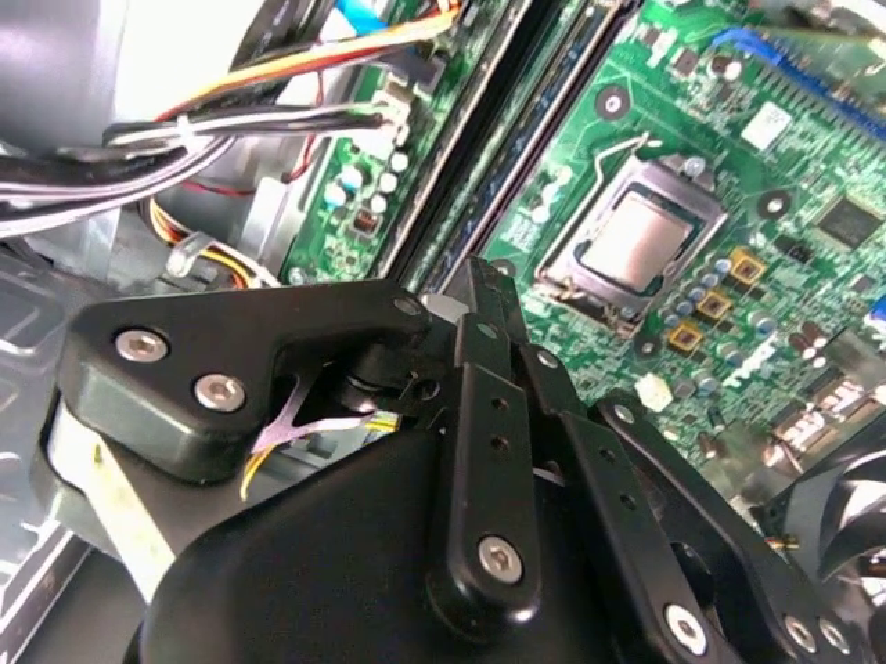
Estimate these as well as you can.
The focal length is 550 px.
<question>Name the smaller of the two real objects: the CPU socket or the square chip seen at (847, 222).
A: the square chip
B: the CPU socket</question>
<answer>A</answer>
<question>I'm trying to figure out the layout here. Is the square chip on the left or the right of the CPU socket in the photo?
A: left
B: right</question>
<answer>B</answer>
